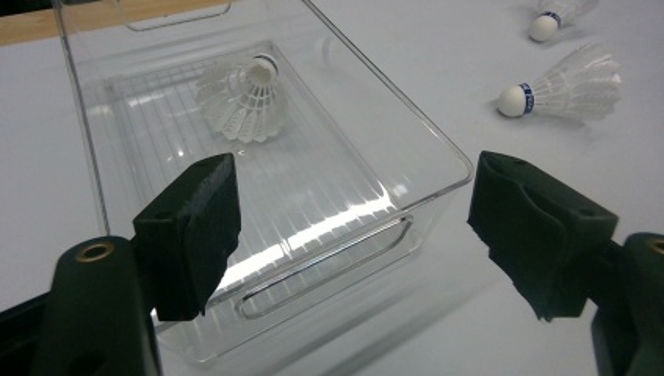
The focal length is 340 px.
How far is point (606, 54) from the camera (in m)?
0.264
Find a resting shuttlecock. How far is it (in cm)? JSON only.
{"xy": [240, 101], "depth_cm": 27.1}
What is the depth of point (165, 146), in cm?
25.1
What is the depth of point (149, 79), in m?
0.295
